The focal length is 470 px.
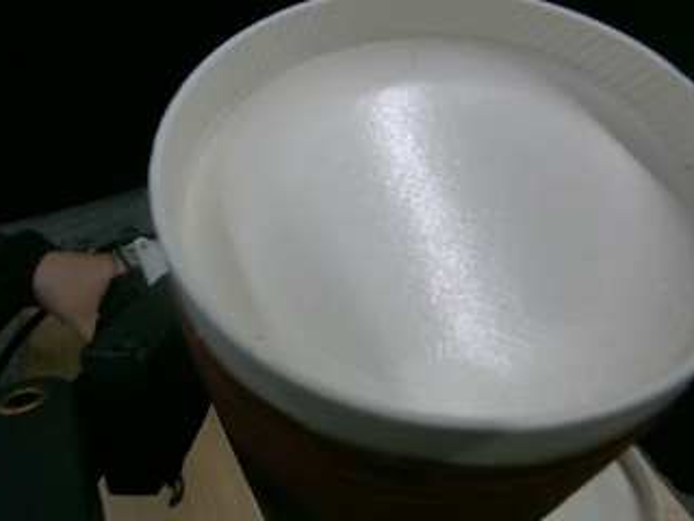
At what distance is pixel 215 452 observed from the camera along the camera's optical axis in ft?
1.61

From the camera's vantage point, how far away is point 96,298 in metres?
0.39

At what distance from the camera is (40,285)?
1.353 feet

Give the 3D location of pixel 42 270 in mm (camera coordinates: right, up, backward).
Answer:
(-264, -8, -415)

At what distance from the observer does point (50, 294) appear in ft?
1.34

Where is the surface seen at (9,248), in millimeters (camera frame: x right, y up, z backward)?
(-296, 10, -421)

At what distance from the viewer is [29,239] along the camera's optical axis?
1.405ft

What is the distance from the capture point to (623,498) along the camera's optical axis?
392 millimetres

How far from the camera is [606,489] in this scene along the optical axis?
0.40 m

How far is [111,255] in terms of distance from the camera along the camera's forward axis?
0.42 m

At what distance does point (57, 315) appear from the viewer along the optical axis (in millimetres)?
408
